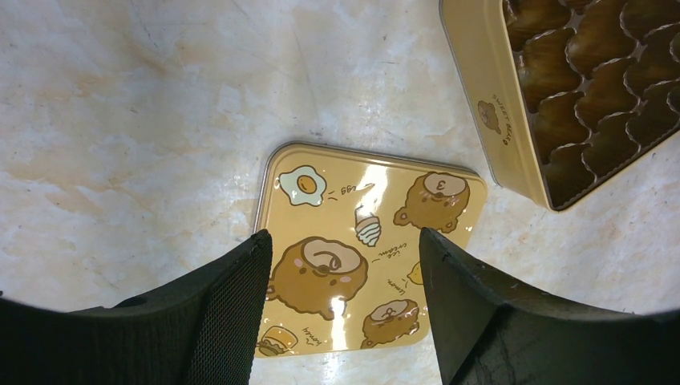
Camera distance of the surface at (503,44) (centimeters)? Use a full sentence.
Seen from the camera, the surface at (503,44) lies at a depth of 19.6 centimeters.

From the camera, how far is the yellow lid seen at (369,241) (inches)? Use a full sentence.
From the viewpoint of this photo, the yellow lid seen at (369,241) is 10.8 inches away.

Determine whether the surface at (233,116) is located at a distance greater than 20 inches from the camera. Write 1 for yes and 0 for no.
0

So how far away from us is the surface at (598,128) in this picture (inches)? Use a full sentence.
From the viewpoint of this photo, the surface at (598,128) is 9.8 inches away.

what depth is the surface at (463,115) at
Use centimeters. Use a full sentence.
The estimated depth of the surface at (463,115) from the camera is 27.1 centimeters.

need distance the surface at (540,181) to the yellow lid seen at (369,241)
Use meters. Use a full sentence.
The actual distance between the surface at (540,181) and the yellow lid seen at (369,241) is close to 0.133 meters.

